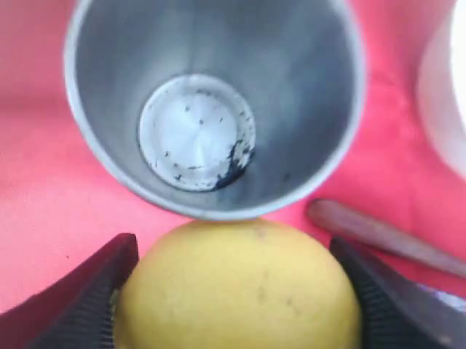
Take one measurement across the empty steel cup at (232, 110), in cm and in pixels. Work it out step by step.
Real size ≈ 7.3 cm
Edge pixels: (73, 110), (360, 110)
Apparent size = 360 - 73 = 287 px
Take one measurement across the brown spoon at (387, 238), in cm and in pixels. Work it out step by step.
Real size ≈ 1.3 cm
Edge pixels: (383, 250), (393, 225)
Apparent size = √((393 - 383)² + (250 - 225)²) = 27 px
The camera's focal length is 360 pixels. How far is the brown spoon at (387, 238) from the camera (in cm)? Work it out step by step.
Distance from the camera = focal length × real size / apparent size = 360 × 1.3 / 27 = 17.3 cm
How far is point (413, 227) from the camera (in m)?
0.181
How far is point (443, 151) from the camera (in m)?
0.169
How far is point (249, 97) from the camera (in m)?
0.168
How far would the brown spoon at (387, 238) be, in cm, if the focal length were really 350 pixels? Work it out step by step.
Distance from the camera = focal length × real size / apparent size = 350 × 1.3 / 27 = 16.9 cm
